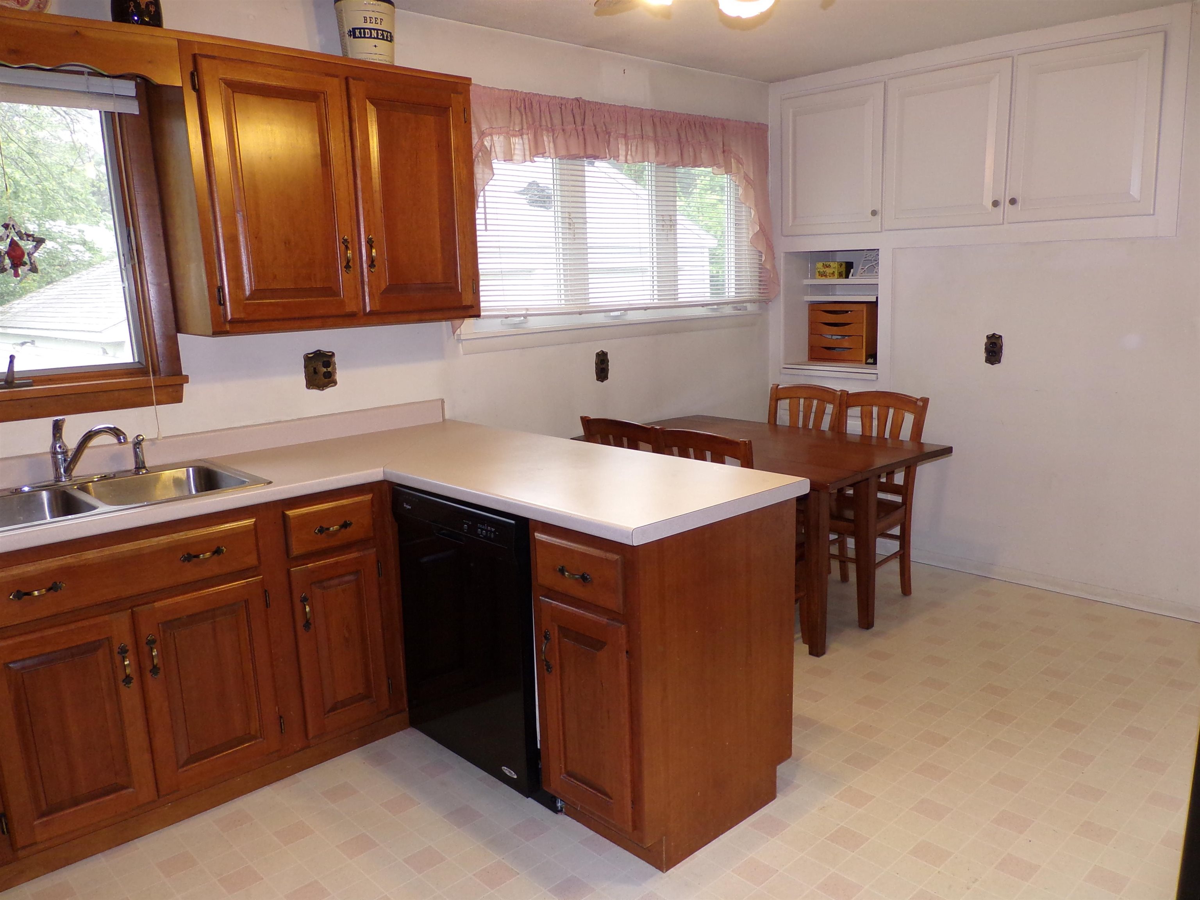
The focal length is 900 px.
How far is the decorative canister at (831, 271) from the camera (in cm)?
508.6
